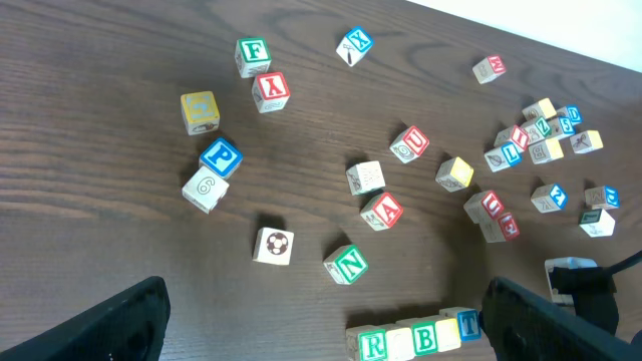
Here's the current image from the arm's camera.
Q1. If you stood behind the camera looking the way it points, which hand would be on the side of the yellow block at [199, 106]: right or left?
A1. left

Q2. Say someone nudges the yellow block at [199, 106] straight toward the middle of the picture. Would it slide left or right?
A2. right

